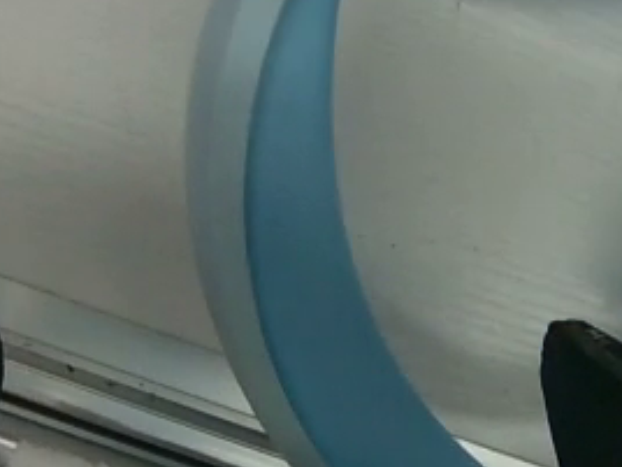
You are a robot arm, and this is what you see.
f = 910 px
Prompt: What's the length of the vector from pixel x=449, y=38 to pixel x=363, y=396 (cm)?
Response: around 11.2 centimetres

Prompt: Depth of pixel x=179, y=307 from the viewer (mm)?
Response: around 255 millimetres

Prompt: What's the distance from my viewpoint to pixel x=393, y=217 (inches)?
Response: around 9.9 inches

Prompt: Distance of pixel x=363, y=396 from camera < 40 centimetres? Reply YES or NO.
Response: YES

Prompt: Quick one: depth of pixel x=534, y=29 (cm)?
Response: around 24.2 centimetres

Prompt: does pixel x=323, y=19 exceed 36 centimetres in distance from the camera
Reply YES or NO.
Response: NO

